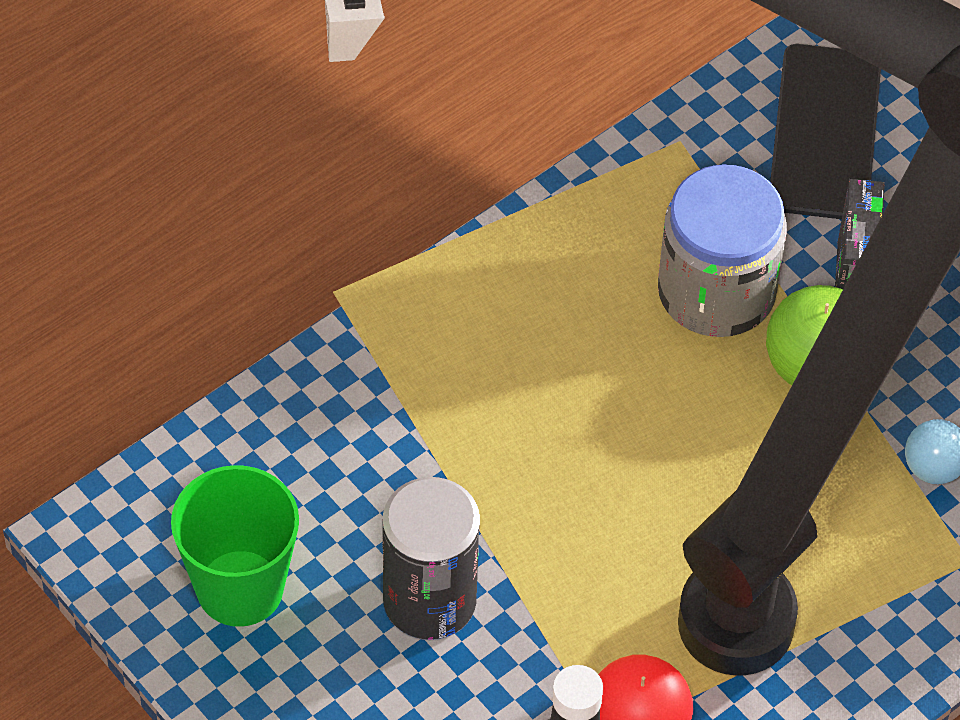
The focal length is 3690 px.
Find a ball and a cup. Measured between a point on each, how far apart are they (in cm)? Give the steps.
Ball: at (934, 451), depth ≈ 263.5 cm
Cup: at (236, 541), depth ≈ 261.6 cm
Difference in the image plane ≈ 50.1 cm
Depth difference = 263.5 − 261.6 = 1.9 cm
Straight-line distance = √(difference in the image plane² + depth difference²) = √(50.1² + 1.9²) = 50.1 cm
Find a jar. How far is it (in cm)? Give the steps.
Position in the image: (722, 251)
Edges: (708, 335), (734, 166)
Size in pixels = √((734 − 708)² + (335 − 166)²) = 171 px
Actual size ≈ 12.9 cm
Distance = focal length × actual size / size in pixels = 3690 × 12.9 / 171 = 278.4 cm
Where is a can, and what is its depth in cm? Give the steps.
Position in the image: (430, 558)
Edges: (383, 558), (477, 558)
Size in pixels = 477 − 383 = 94 px
Actual size ≈ 6.4 cm
Distance = focal length × actual size / size in pixels = 3690 × 6.4 / 94 = 251.2 cm
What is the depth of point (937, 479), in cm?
264.5
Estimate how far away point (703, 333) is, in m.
2.73
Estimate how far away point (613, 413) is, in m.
2.70
